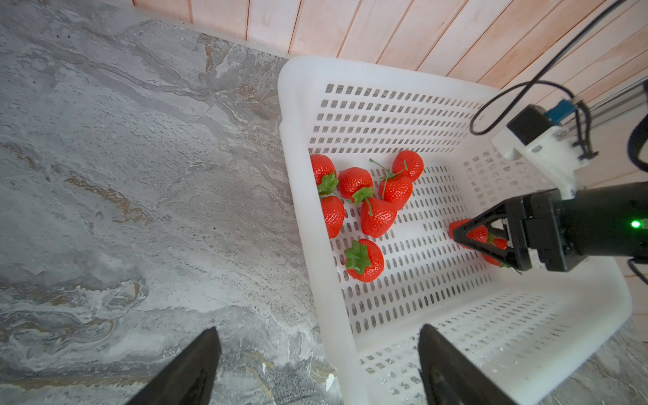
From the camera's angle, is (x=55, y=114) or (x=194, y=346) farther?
(x=55, y=114)

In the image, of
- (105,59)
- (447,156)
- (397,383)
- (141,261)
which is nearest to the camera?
(397,383)

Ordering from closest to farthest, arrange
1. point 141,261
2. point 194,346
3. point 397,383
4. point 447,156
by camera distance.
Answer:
1. point 194,346
2. point 397,383
3. point 141,261
4. point 447,156

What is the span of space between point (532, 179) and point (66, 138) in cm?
49.3

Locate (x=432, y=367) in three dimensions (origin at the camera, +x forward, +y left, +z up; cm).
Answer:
(8.2, -4.1, -5.4)

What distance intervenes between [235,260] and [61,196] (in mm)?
143

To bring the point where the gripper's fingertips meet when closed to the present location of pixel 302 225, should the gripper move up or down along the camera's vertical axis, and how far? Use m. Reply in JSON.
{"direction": "up", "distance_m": 0.040}

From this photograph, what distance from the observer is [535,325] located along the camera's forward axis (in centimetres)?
21.3

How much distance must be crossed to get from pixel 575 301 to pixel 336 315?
0.973 ft

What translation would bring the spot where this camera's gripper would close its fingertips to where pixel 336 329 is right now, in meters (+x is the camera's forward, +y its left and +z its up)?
(0.027, -0.010, -0.011)

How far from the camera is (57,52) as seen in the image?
0.217m

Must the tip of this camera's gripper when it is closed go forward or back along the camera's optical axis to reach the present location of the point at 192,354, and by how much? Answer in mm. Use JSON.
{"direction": "back", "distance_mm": 18}

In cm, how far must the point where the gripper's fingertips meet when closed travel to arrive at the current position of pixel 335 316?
3.0

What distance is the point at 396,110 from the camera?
0.246 meters

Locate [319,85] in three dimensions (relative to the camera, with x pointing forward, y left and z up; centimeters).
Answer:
(19.4, -0.1, 9.7)

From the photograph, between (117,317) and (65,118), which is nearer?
(117,317)

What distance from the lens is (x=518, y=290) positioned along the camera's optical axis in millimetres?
297

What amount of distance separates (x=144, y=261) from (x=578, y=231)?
36.3cm

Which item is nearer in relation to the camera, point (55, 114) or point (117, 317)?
point (117, 317)

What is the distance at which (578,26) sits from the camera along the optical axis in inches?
14.04

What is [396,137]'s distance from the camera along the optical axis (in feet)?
0.924

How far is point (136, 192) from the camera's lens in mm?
201

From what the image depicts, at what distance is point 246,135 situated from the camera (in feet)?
0.847

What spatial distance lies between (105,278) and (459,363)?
0.763 feet

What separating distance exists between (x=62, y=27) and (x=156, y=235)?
22.6 cm

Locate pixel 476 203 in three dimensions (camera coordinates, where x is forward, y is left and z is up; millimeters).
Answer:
(338, -235, 6)

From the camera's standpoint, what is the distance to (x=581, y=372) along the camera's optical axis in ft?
1.057
